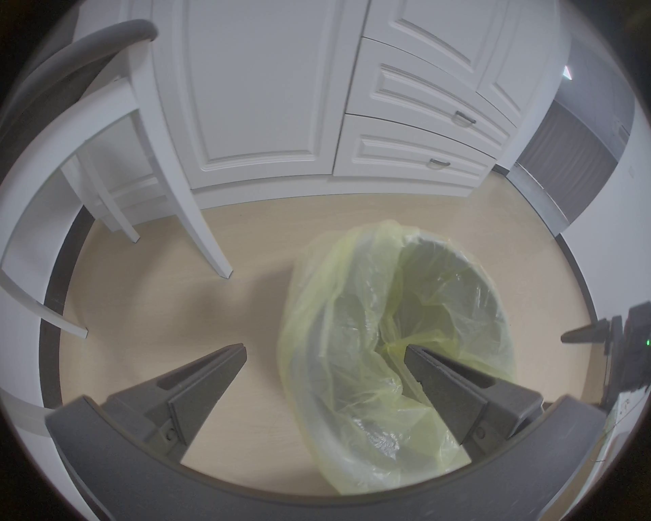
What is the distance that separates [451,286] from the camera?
185 millimetres

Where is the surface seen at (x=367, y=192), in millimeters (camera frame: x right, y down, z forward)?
(152, -247, 594)

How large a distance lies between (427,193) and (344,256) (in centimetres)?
73.8

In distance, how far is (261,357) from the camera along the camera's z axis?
0.972 ft

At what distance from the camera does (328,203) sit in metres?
0.544

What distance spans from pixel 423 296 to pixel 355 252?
0.137 meters

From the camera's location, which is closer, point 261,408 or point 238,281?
point 261,408

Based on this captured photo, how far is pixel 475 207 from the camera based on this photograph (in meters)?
0.730

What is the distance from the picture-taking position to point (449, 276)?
183 millimetres

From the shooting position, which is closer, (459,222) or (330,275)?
(330,275)

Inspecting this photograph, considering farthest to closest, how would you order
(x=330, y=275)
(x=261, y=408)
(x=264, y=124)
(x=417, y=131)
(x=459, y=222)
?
(x=459, y=222)
(x=417, y=131)
(x=264, y=124)
(x=261, y=408)
(x=330, y=275)

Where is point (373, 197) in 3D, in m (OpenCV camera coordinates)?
(0.176, -0.229, 0.597)

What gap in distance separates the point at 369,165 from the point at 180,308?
24.53 inches

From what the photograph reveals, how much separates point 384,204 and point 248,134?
470mm

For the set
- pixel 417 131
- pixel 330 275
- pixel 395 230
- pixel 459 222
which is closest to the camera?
pixel 330 275

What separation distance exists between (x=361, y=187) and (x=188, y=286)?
0.582 metres

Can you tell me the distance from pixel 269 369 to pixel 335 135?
54.0 centimetres

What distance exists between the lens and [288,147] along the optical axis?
385 millimetres

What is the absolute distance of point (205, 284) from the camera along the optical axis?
1.153ft

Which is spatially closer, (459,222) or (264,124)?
(264,124)

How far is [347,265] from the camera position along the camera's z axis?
0.466ft

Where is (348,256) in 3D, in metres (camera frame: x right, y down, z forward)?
(0.020, -0.004, 0.144)

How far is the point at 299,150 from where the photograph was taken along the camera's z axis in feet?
1.311
